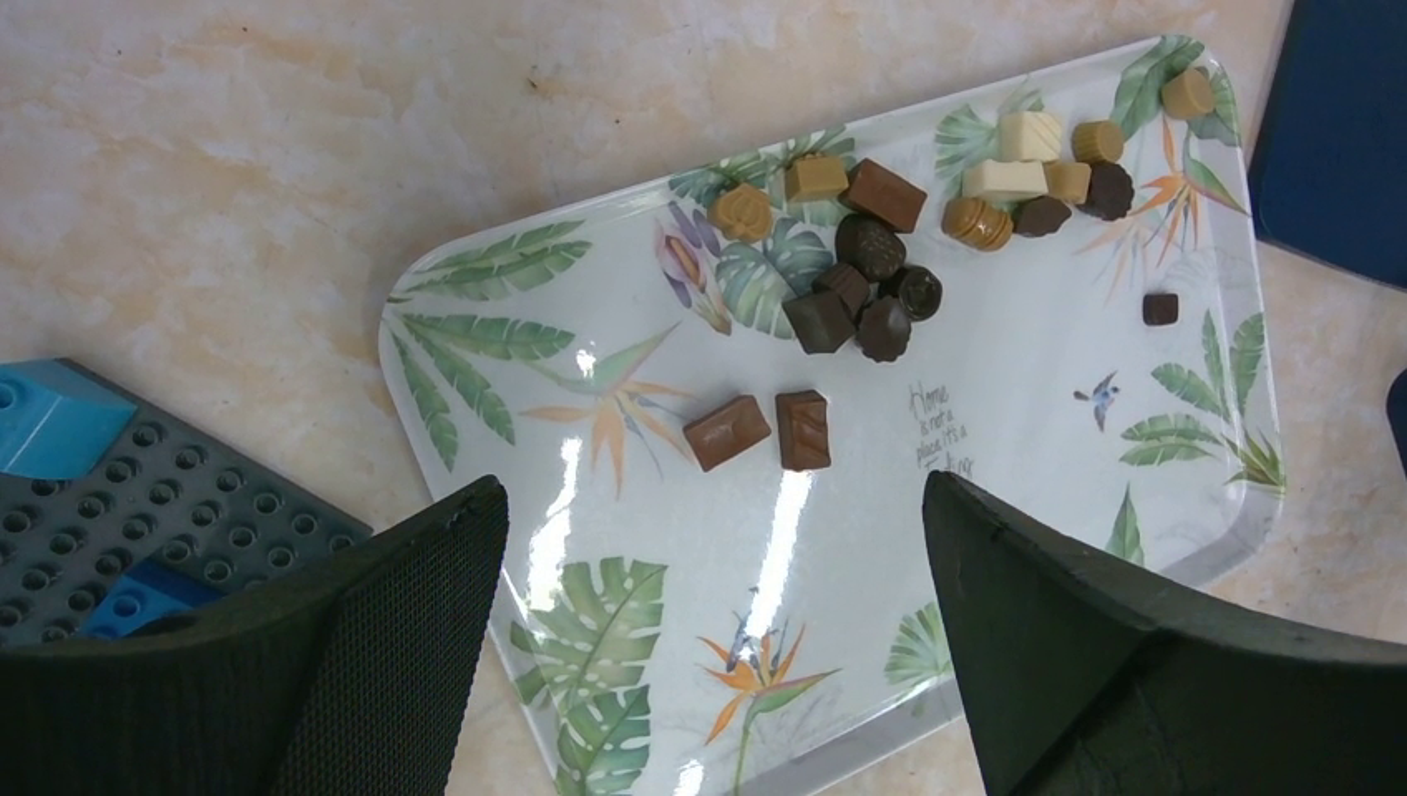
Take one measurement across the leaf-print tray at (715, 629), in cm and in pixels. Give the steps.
True span ≈ 30.7 cm
Opposite edges: (782, 145), (953, 716)
Span in pixels = √((953 - 782)² + (716 - 145)²) = 596 px
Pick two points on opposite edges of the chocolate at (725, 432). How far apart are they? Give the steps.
True span ≈ 3.4 cm
Opposite edges: (693, 450), (760, 413)
Span in pixels = √((760 - 693)² + (450 - 413)²) = 77 px
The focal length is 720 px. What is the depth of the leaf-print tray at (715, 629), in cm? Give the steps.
Depth = focal length × true span / span in pixels = 720 × 30.7 / 596 = 37.1 cm
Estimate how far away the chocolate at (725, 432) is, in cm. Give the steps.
Depth = focal length × true span / span in pixels = 720 × 3.4 / 77 = 31.8 cm
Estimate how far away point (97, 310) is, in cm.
26.4
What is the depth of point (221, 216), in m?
0.272
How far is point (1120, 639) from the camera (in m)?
0.076
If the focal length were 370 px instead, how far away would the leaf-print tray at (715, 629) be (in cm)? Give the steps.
Depth = focal length × true span / span in pixels = 370 × 30.7 / 596 = 19.1 cm
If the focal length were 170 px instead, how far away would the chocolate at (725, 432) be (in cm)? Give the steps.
Depth = focal length × true span / span in pixels = 170 × 3.4 / 77 = 7.5 cm
